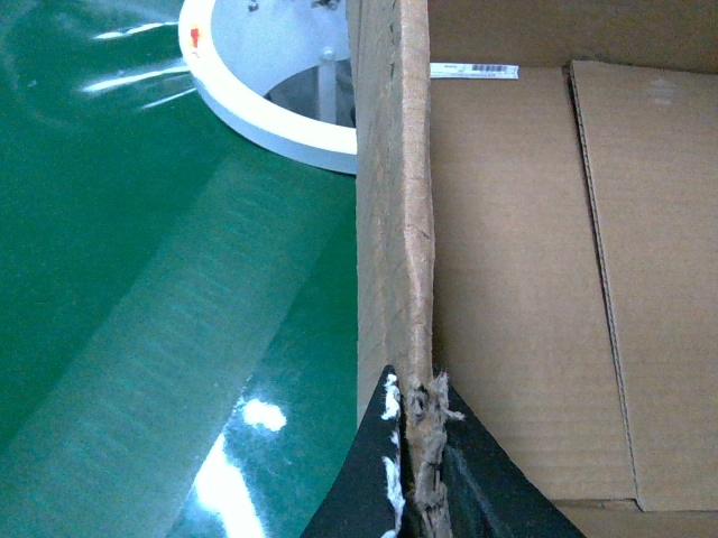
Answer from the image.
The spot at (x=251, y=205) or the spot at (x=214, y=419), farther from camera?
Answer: the spot at (x=251, y=205)
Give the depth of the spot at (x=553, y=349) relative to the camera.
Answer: Somewhere near 266mm.
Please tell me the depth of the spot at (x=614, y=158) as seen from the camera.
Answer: It's about 309mm away.
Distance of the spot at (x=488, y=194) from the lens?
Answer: 302mm, roughly.
